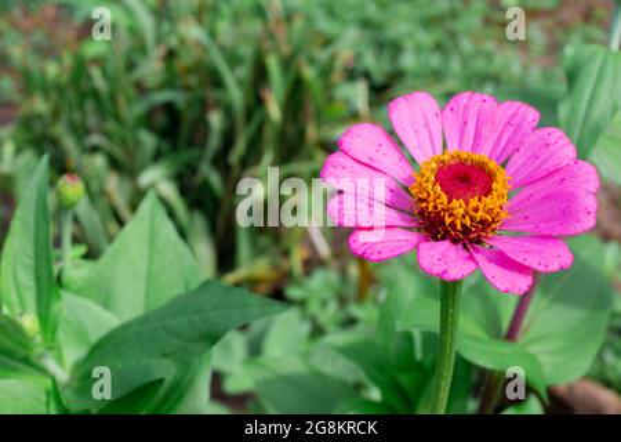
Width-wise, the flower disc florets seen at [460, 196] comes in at 2 cm.
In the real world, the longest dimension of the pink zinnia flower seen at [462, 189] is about 7 cm.
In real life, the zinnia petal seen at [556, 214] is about 2 cm long.
